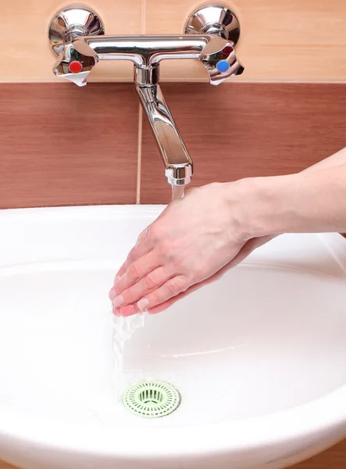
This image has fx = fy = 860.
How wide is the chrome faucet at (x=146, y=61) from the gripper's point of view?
Approx. 8.6 inches
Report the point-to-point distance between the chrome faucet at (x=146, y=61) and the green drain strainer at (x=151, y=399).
Approx. 15.8 inches
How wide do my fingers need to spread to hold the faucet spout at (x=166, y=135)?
Approx. 1.1 inches
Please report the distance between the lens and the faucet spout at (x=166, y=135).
Approx. 38.2 inches
